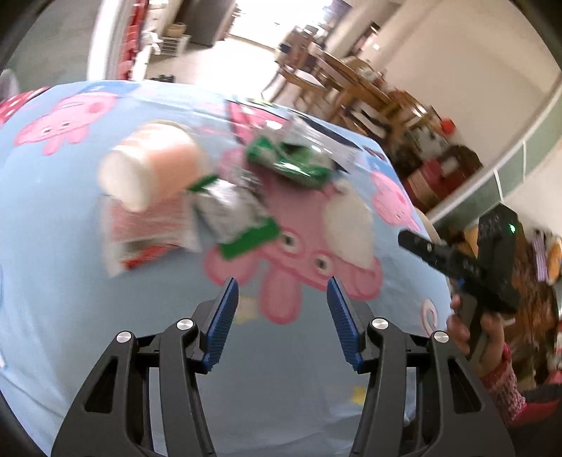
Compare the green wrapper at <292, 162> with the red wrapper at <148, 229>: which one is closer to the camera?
red wrapper
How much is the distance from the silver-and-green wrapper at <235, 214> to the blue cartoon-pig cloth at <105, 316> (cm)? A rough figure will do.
15
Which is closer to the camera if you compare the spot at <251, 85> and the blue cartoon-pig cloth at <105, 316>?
blue cartoon-pig cloth at <105, 316>
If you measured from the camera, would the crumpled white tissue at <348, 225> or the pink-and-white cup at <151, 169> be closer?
pink-and-white cup
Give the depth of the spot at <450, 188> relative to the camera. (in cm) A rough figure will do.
112
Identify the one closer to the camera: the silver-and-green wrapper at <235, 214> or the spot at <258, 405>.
spot at <258, 405>
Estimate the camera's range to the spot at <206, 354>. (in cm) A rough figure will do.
7
